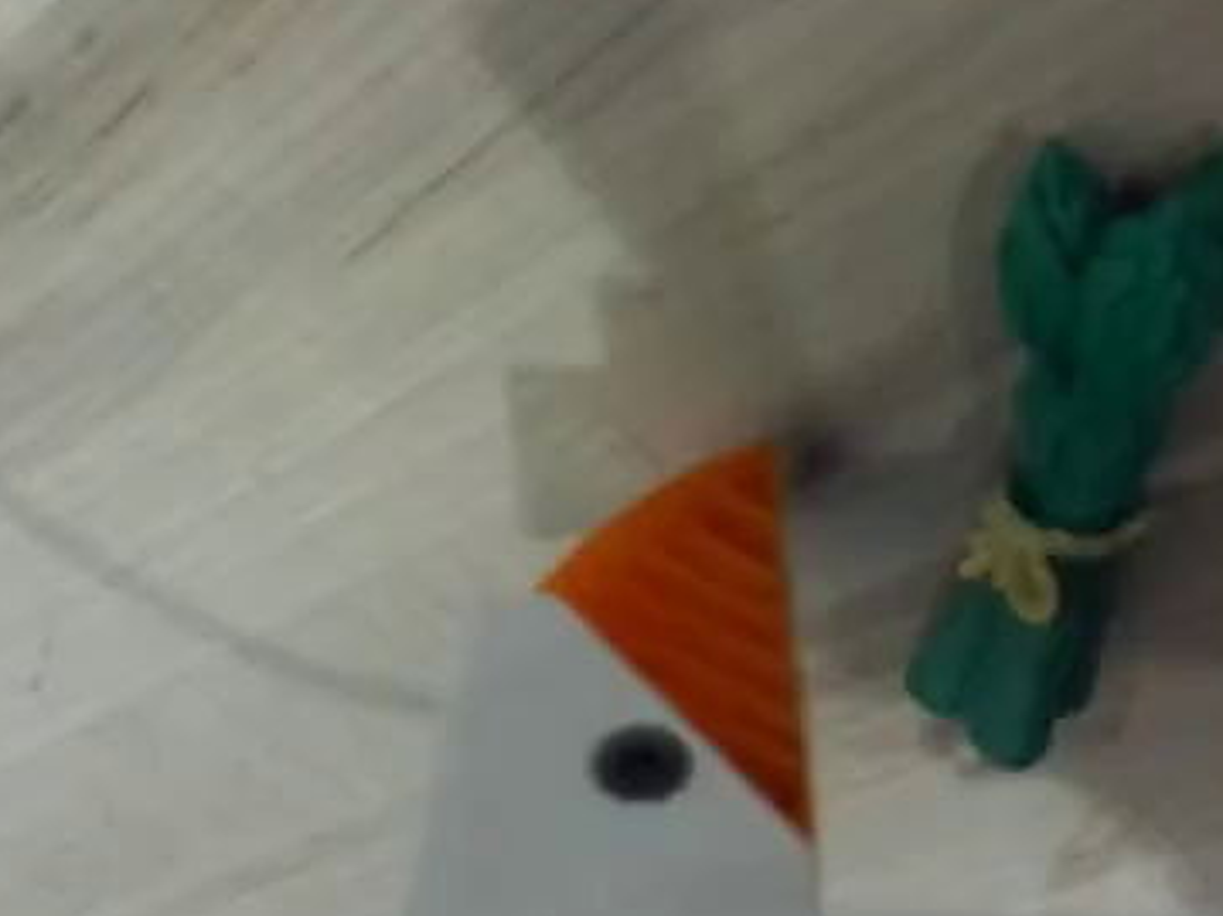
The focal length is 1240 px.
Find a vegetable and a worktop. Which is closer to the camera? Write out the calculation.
Vegetable: pixel (1081, 451), depth ≈ 17.4 cm
Worktop: pixel (97, 386), depth ≈ 19.7 cm
Compare the depths: 17.4 < 19.7
Answer: vegetable
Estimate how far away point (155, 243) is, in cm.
18.5
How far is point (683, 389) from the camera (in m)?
0.20
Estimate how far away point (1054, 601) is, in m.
0.18
